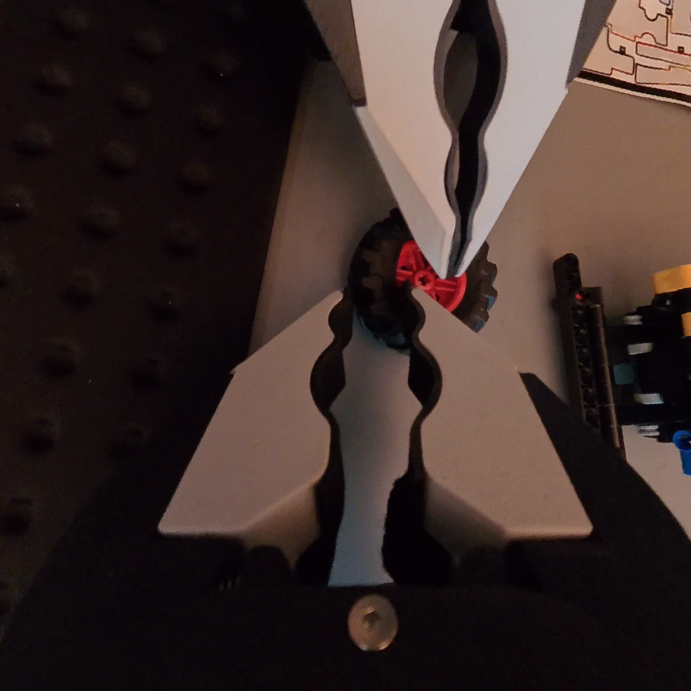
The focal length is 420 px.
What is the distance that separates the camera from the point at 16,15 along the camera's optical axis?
0.14 metres

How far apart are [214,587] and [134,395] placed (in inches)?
3.46

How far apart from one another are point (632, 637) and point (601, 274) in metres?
0.18

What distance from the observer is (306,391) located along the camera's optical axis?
0.09m

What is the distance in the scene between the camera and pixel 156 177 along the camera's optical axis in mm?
141

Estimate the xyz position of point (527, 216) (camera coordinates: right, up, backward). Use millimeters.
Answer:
(84, 60, -184)

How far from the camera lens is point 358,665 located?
0.05 m

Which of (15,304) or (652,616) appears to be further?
(15,304)

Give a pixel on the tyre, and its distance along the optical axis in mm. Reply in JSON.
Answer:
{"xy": [367, 281], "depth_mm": 145}

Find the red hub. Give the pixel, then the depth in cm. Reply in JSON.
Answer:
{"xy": [410, 267], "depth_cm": 15.1}

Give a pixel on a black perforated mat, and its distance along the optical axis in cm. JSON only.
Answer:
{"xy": [67, 210], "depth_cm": 13.6}

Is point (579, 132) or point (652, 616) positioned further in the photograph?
point (579, 132)

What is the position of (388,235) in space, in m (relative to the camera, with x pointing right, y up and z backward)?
(0.016, 0.040, -0.150)

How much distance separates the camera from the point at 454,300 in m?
0.15

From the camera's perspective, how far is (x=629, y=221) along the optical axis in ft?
0.63

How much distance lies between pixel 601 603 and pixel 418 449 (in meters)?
0.04

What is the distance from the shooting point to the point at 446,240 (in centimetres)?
13.0

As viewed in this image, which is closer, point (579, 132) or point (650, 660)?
point (650, 660)

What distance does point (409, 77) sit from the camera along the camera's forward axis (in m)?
0.10
